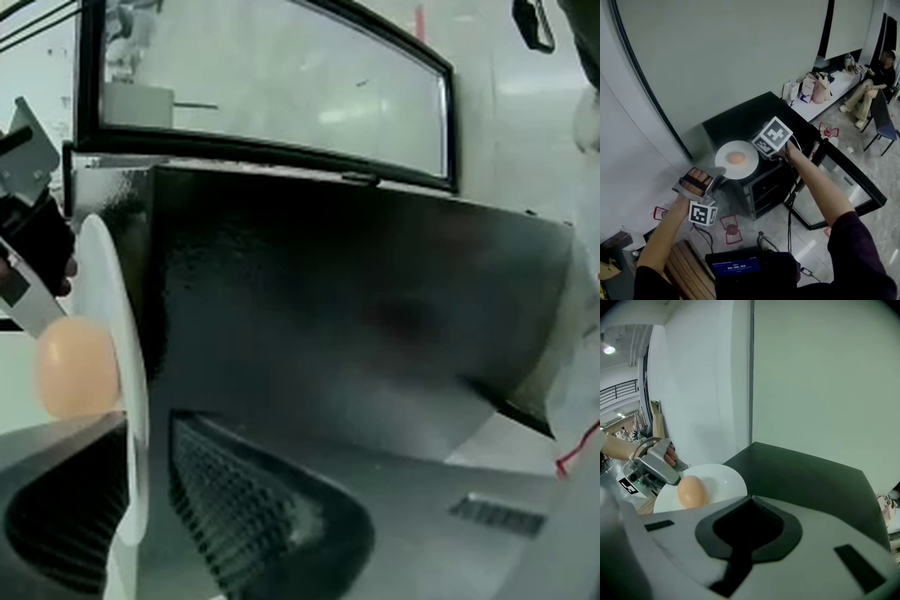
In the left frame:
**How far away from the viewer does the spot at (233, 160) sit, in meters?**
Roughly 0.493 meters

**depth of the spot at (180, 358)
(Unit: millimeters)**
Roughly 110 millimeters

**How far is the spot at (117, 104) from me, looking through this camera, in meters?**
Roughly 0.356 meters

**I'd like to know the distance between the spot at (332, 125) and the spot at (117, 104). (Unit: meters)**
Roughly 0.470 meters

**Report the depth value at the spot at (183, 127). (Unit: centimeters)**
Roughly 45.5 centimeters

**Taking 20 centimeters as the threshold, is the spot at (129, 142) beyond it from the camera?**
Yes

